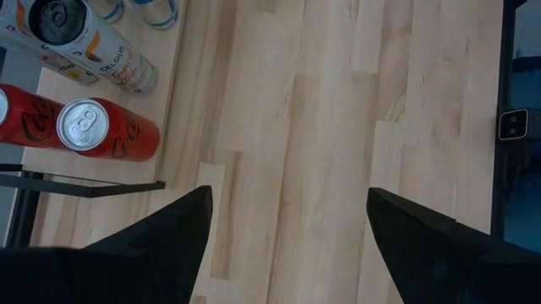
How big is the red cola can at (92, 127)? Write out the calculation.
Actual size ≈ 12.3 cm
Edges: (56, 124), (159, 133)
Size in the image = √((159 − 56)² + (133 − 124)²) = 103 px
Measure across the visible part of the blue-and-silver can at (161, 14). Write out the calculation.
Actual size ≈ 5.2 cm
Edges: (139, 14), (177, 14)
Size in the image = 177 − 139 = 38 px
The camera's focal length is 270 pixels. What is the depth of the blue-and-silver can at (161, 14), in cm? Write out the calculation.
Distance = focal length × actual size / size in the image = 270 × 5.2 / 38 = 36.9 cm
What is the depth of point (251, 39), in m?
0.457
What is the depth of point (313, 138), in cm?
44.2
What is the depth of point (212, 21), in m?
0.460
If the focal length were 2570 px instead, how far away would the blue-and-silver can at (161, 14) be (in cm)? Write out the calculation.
Distance = focal length × actual size / size in the image = 2570 × 5.2 / 38 = 351.7 cm
